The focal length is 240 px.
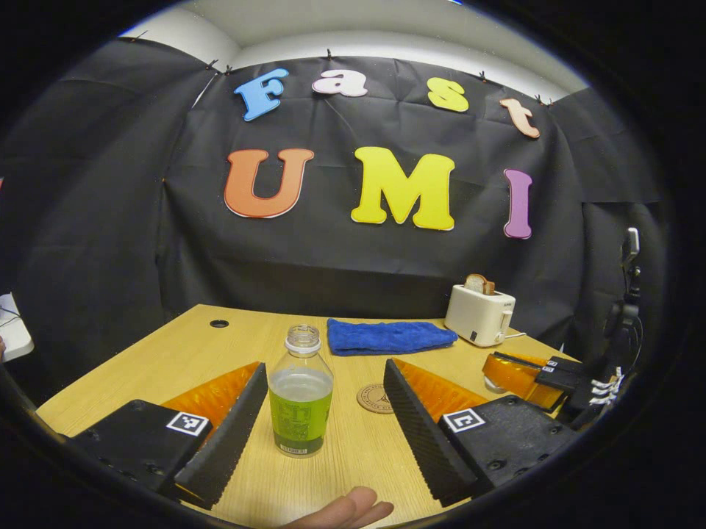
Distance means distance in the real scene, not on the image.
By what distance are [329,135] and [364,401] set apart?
2.401 feet

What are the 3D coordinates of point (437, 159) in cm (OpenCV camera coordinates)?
(27.6, -36.9, 63.9)

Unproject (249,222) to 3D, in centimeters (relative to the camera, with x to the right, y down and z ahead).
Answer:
(-28.1, -13.4, 59.2)

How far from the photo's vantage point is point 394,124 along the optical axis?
608 millimetres

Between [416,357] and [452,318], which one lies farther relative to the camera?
[452,318]

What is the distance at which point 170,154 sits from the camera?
1.686 ft

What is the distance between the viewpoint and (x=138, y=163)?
0.40 metres

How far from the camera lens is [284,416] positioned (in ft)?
0.47

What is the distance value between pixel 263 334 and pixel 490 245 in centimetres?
74.5

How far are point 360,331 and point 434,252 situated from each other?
13.55 inches

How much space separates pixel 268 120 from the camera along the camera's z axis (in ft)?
1.90

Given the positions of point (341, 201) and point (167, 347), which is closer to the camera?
point (167, 347)

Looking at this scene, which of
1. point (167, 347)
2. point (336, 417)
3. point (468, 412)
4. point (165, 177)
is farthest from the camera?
point (165, 177)

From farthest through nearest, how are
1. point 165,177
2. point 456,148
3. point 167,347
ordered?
point 456,148 > point 165,177 > point 167,347

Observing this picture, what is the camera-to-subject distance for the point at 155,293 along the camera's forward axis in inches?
20.86

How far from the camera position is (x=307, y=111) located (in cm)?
58.7

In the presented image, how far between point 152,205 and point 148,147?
22.1cm

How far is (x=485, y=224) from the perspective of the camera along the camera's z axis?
683mm

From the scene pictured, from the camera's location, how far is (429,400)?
0.10 m

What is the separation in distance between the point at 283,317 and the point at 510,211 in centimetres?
85.8

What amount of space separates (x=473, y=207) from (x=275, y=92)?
0.79m

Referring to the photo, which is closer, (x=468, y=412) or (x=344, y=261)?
(x=468, y=412)

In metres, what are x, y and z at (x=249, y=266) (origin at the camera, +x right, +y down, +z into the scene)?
(-0.280, 0.005, 0.597)
